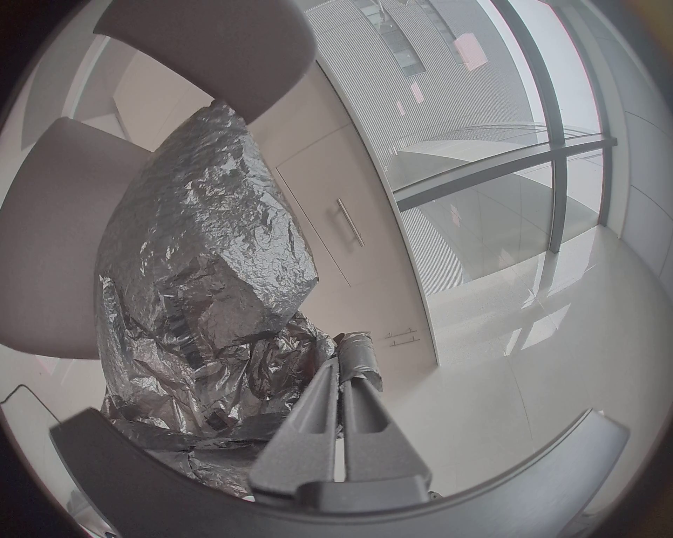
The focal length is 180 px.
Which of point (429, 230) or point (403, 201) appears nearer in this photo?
point (403, 201)

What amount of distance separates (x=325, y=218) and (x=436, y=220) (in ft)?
2.495

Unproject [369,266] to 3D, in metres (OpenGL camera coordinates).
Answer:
(0.109, 0.011, -0.579)

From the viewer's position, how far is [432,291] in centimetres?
129.2

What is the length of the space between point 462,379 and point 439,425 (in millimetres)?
281

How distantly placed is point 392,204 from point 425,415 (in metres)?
1.055

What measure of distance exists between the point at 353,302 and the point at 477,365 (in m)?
0.847

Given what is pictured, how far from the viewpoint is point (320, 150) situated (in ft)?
1.272

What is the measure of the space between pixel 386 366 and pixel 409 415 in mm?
316

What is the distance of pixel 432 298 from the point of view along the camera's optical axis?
128.5 cm

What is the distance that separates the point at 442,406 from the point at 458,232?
0.998 m

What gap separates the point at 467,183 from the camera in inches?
28.74

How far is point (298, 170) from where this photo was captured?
1.386 feet

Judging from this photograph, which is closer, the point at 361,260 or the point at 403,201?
the point at 361,260

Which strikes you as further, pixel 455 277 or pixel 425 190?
pixel 455 277

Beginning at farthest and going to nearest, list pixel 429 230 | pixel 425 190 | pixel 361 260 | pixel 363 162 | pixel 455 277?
pixel 455 277, pixel 429 230, pixel 425 190, pixel 361 260, pixel 363 162

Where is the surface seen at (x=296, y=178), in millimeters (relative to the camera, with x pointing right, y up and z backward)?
(-104, 239, -437)

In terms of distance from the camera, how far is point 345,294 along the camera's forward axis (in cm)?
66.8

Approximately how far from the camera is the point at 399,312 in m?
0.696

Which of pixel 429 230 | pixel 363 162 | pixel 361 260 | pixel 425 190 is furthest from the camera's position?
pixel 429 230

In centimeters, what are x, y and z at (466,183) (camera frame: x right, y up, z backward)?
(64.8, 43.2, -73.2)

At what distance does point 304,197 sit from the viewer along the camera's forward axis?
18.35 inches

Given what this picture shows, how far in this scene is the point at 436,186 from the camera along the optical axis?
77.2 cm
